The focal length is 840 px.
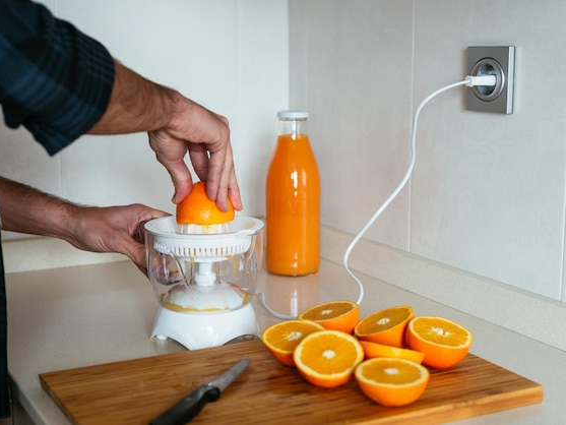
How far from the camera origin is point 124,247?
1.31 m

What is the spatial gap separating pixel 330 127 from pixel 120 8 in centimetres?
49

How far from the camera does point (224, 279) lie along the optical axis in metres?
1.26

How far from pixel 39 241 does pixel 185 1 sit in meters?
0.57

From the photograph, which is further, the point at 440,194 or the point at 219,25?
the point at 219,25

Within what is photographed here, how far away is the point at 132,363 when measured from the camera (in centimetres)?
108

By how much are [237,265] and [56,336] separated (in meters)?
0.30

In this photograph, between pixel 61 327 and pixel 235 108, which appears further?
pixel 235 108

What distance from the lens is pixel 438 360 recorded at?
1.01m

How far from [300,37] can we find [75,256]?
26.1 inches

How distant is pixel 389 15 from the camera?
1.50 meters

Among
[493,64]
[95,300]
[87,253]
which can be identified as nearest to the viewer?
[493,64]

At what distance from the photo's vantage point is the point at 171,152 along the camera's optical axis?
1.14 meters

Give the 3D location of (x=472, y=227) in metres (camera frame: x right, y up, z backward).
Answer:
(0.30, -0.02, -1.34)

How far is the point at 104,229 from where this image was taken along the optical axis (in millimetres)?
1321

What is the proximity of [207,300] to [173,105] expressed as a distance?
304mm

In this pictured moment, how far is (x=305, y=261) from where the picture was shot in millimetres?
1604

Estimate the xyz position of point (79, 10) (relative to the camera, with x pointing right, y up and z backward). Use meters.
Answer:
(-0.40, 0.40, -1.66)

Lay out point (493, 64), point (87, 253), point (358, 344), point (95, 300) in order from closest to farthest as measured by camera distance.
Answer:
point (358, 344)
point (493, 64)
point (95, 300)
point (87, 253)

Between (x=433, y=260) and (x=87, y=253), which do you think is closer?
(x=433, y=260)

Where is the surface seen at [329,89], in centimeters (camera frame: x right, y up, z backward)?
(9, 25, -171)

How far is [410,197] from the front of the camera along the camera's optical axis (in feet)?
4.86

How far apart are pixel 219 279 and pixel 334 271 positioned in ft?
1.41
